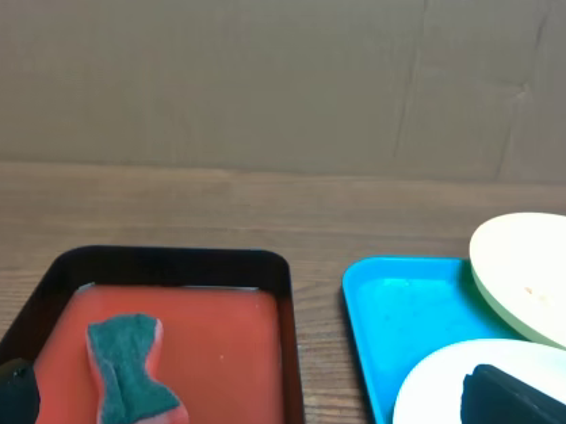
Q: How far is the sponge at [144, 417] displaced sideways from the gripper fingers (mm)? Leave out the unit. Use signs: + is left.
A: 59
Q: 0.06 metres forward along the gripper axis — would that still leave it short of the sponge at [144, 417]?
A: yes
